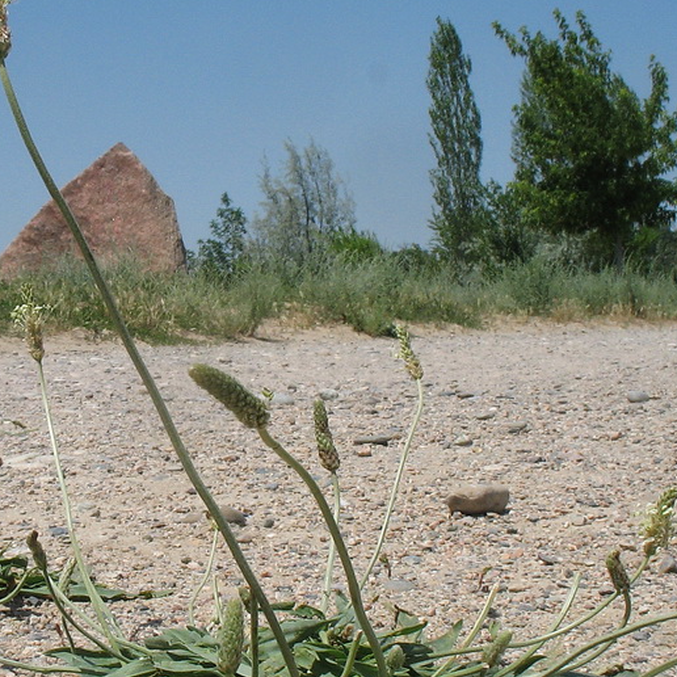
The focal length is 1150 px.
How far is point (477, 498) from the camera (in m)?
3.17
